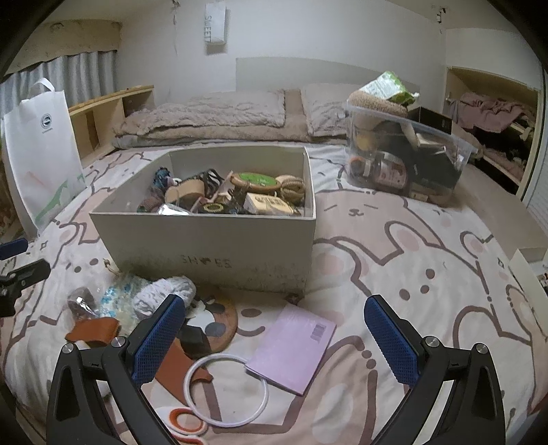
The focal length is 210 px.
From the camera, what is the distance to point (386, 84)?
0.36 m

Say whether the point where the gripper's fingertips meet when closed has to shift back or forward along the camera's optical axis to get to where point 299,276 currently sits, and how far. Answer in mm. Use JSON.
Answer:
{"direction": "forward", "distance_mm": 111}

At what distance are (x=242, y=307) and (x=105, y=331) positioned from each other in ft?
0.60

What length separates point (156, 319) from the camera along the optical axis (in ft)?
0.26

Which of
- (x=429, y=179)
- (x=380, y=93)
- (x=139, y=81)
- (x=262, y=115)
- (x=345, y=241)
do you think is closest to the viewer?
(x=345, y=241)

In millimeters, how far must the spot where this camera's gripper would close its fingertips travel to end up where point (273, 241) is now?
87

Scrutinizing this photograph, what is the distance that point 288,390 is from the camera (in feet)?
0.55

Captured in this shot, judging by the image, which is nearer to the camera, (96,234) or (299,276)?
(299,276)

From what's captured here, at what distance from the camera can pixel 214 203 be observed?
0.32m

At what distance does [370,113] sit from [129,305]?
556 mm

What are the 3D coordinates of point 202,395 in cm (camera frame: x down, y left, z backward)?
(15.9, 7.4, -15.6)

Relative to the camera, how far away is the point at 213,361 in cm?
19.0

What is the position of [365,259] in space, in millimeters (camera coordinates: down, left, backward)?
(37, -139, -309)

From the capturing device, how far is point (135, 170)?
0.57 m

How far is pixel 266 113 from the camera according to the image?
77.3 cm

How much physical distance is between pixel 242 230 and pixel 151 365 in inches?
6.05

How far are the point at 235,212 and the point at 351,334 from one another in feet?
0.73

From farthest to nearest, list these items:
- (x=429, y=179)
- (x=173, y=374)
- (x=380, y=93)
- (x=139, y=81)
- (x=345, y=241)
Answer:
(x=139, y=81) → (x=429, y=179) → (x=380, y=93) → (x=345, y=241) → (x=173, y=374)

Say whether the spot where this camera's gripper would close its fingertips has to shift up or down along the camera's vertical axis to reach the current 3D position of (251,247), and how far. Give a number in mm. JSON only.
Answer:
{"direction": "up", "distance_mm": 24}

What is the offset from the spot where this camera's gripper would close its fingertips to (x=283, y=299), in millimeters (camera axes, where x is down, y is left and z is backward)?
(43, -8, -125)

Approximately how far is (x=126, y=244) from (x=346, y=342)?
11.98 inches

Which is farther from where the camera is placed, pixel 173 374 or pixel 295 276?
pixel 295 276

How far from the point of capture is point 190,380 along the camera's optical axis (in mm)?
162

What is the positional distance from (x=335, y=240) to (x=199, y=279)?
0.22 meters

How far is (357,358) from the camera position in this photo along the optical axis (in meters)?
0.19

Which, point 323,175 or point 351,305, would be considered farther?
point 323,175

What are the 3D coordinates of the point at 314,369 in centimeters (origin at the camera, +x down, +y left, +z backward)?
(13.7, -4.0, -18.2)
